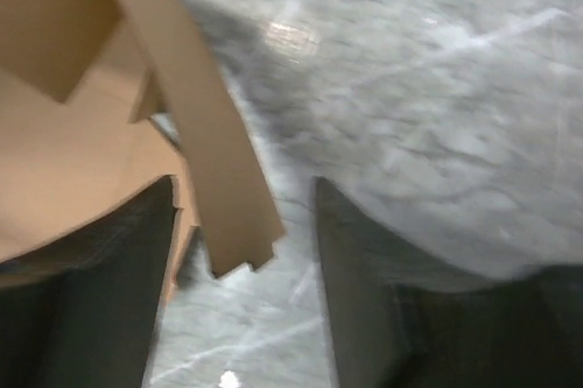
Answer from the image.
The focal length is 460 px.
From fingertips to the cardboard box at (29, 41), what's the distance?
7.7 centimetres, roughly.

